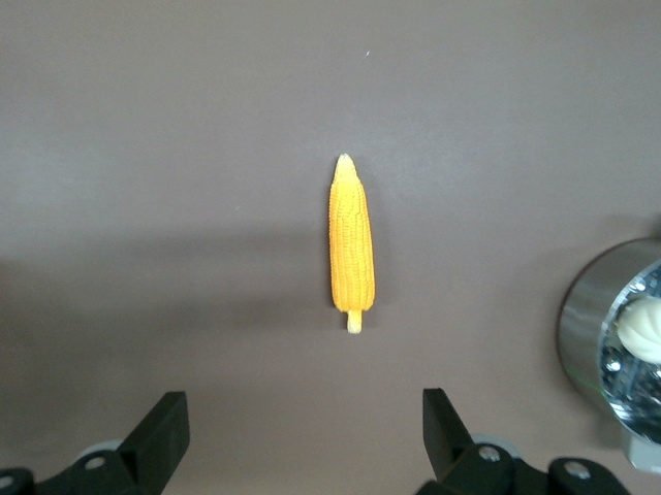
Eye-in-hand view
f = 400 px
The maximum extent of the corn is roughly 8.1 in.
A grasp on the corn requires a jaw opening of about 1.8 in.
